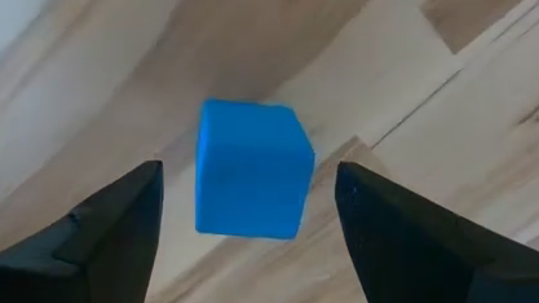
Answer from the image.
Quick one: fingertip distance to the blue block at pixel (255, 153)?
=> It's 0.008 metres.
